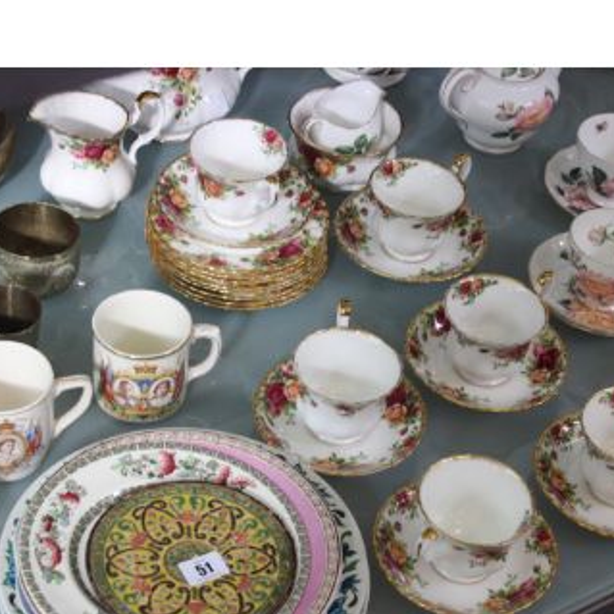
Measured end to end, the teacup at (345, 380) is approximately 11 centimetres.
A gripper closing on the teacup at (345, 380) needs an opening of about 8 centimetres.
